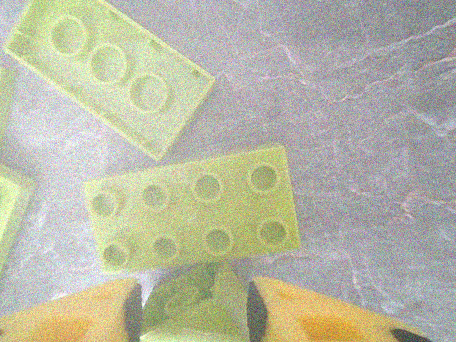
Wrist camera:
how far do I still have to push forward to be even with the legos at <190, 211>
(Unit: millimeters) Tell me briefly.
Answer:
Still 17 millimeters.
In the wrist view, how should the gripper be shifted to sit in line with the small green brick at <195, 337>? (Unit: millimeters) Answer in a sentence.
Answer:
Slide 0 millimeters left and 14 millimeters down.
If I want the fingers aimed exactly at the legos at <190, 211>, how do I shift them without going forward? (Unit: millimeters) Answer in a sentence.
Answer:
Move the gripper 1 millimeter left and 15 millimeters up.
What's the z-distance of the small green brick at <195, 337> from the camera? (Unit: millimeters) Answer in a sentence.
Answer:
The depth is 96 millimeters.
